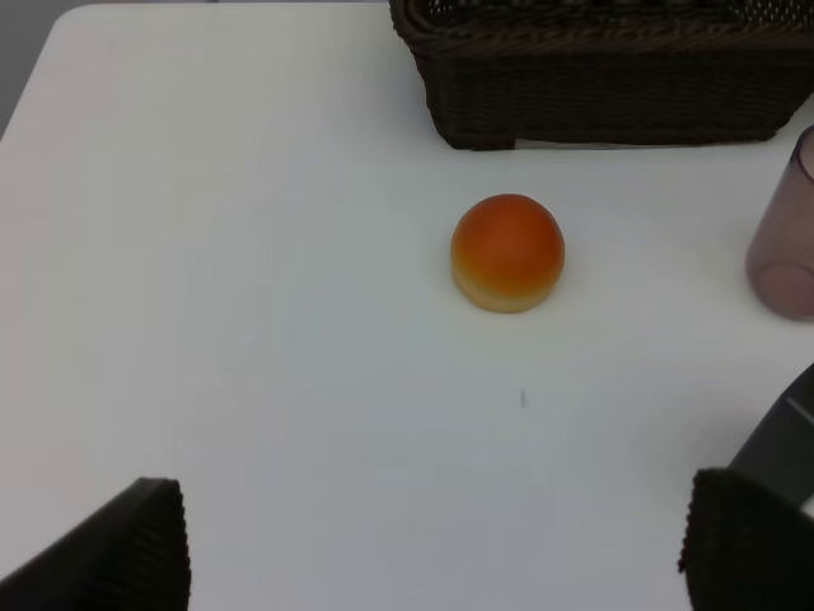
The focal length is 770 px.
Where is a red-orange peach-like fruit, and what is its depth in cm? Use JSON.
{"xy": [508, 250], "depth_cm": 42.3}
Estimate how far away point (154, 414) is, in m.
0.41
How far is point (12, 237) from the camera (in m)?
0.48
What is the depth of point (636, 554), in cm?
37.4
